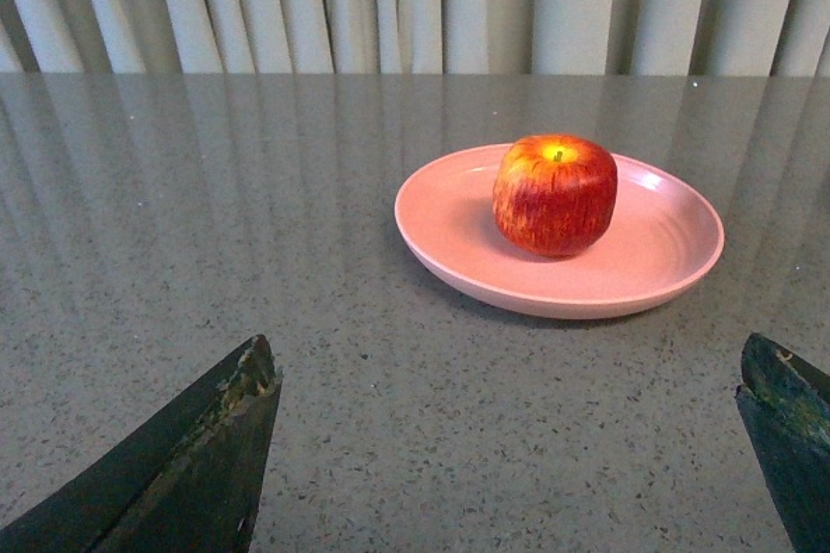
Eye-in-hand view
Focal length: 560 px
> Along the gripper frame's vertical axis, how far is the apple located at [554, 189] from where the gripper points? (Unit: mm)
down 61
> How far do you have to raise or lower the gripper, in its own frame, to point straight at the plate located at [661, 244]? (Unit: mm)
down 112
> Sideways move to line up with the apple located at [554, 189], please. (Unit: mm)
right 48
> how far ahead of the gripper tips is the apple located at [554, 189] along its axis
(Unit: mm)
186
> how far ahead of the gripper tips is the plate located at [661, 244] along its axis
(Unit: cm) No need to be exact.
21
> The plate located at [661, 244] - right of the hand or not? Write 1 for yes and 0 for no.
1
